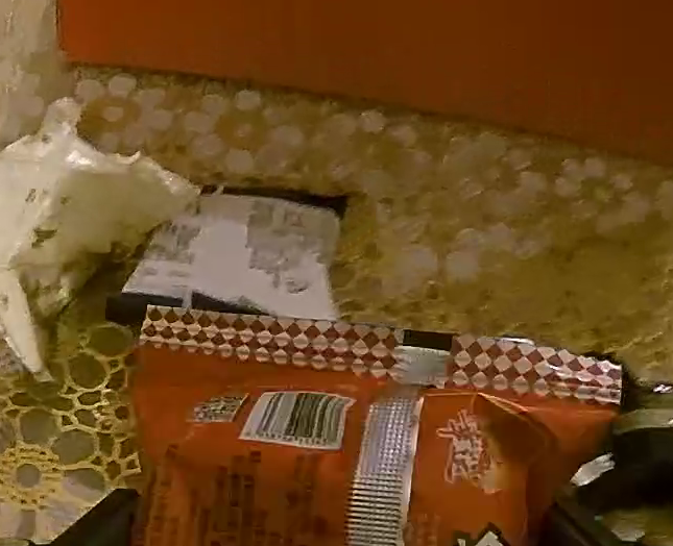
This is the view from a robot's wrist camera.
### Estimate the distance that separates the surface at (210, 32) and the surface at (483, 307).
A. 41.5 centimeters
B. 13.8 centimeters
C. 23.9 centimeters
B.

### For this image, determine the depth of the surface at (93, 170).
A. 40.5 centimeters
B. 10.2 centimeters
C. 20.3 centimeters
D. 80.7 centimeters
C.

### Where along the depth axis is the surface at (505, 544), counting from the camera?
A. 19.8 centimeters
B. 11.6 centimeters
B.

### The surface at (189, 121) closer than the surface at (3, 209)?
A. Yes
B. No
B.

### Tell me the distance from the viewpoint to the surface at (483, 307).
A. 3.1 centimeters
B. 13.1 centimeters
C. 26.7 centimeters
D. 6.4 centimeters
C.

